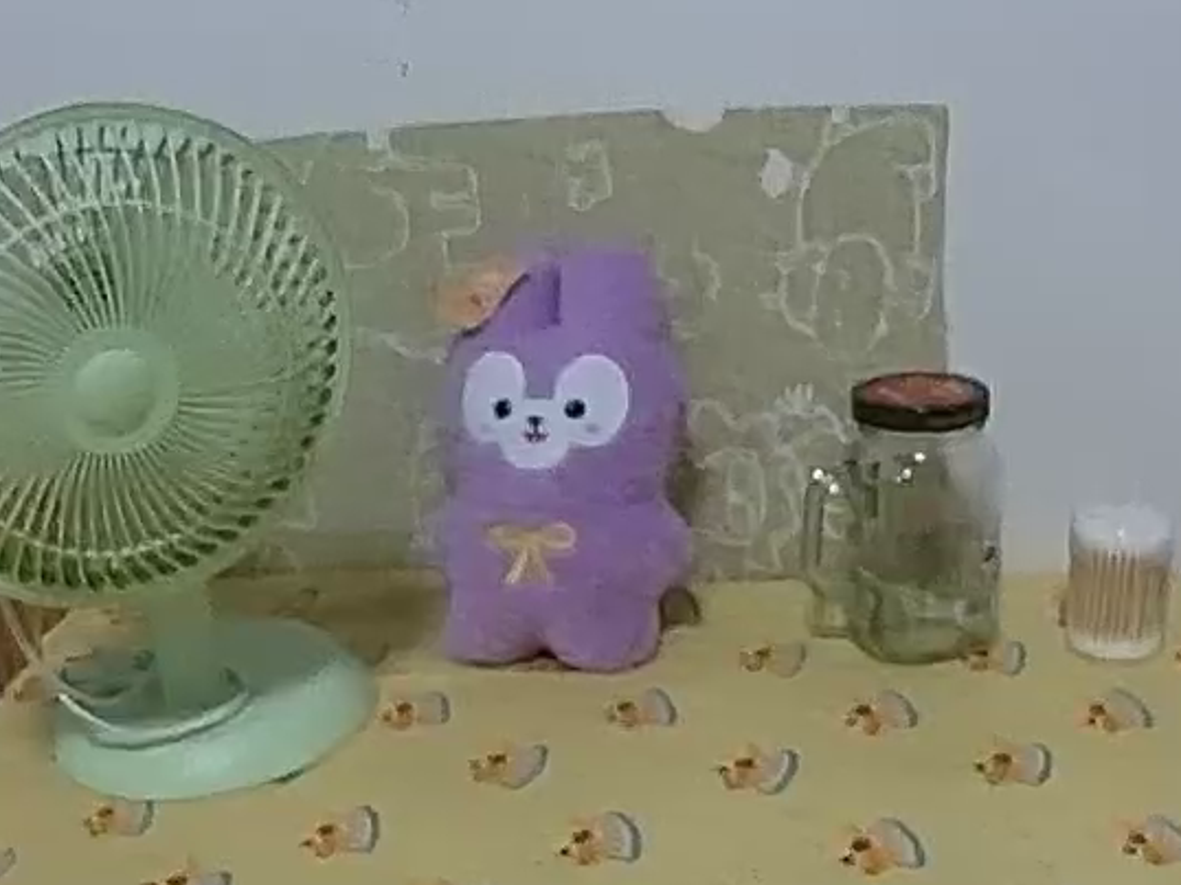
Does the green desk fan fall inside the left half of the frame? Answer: yes
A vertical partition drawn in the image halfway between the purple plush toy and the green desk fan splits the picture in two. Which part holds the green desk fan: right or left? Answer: left
